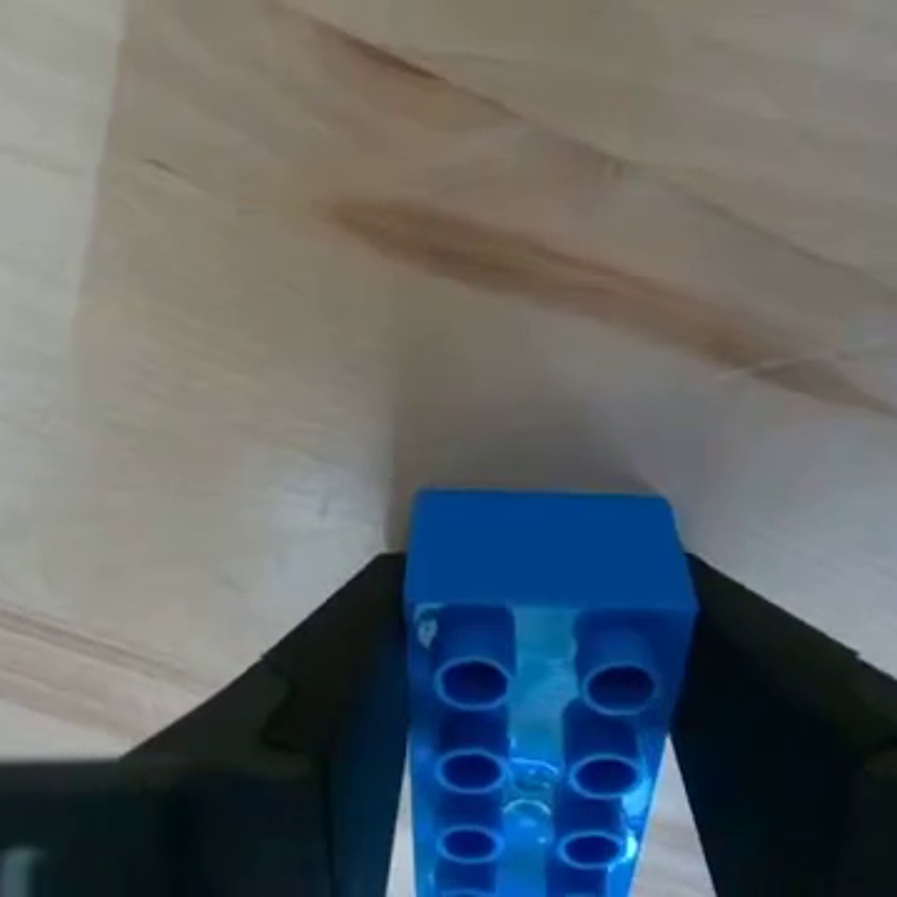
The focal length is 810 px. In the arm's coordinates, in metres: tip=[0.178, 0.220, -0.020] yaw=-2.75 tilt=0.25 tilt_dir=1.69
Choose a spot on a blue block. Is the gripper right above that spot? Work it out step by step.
Blue block: at (546, 686)
Spot straight below the gripper: (540, 582)
Error right in the picture ≈ 0.000 m
Error up in the picture ≈ 0.005 m, ignoring height (the point only appears below the landing spot because of the viewpoint)
Picture right, in the arm's axes = (cos(yaw), sin(yaw)) = (cos(-2.75), sin(-2.75)) = (-0.924, -0.382)
Picture up, in the arm's axes = (-sin(yaw), cos(yaw)) = (0.382, -0.924)
Move = error right * picture right + error up * picture up = 0.000 * (-0.924, -0.382) + 0.005 * (0.382, -0.924) = (0.002, -0.005) m
Target = tip + move = (0.178, 0.220) + (0.002, -0.005) = (0.180, 0.215) m
Length of the move = sqrt(0.002^2 + (-0.005)^2) = 0.005 m
Lined up (within 0.02 m)? 0.005 < 0.02, so yes
